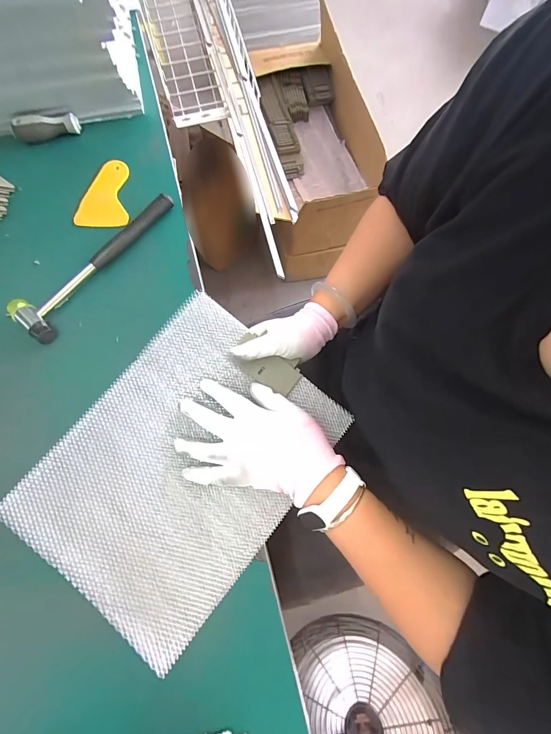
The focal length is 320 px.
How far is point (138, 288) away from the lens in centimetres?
44.2

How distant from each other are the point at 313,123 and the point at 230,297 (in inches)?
24.16

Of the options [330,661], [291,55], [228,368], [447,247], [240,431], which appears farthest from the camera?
[291,55]

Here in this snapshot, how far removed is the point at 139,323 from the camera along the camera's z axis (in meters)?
0.461

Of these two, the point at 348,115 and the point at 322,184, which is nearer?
the point at 322,184

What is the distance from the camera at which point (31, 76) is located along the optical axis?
1.276 feet

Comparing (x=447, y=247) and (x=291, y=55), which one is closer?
(x=447, y=247)

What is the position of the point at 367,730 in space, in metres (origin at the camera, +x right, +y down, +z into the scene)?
(0.196, 0.771, 0.687)

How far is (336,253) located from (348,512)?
0.917 meters

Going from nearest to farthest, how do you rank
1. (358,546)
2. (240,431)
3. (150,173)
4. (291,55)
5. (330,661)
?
(358,546)
(240,431)
(150,173)
(330,661)
(291,55)

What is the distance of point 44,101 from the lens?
1.370 ft

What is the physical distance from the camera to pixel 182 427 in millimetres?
374

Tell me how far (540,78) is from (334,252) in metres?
0.908

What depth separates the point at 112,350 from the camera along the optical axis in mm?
449

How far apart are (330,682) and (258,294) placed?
3.750 ft

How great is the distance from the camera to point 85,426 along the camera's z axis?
1.218ft

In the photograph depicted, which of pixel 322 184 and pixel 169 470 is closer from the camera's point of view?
pixel 169 470

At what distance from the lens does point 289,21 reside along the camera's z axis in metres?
1.163

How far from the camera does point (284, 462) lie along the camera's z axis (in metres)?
0.329

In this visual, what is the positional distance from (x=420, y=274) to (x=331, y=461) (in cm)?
19.1

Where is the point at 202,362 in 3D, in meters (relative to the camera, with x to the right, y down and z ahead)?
(-0.089, -0.005, 0.389)

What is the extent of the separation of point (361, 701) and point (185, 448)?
2.682 ft

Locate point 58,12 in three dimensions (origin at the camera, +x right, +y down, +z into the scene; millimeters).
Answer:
(-228, -373, 330)
